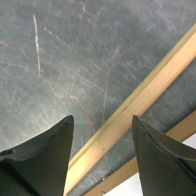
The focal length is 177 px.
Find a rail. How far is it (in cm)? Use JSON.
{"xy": [160, 77], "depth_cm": 17.4}
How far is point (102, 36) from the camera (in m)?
0.19
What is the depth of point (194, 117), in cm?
17.0
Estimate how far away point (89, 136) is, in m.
0.19
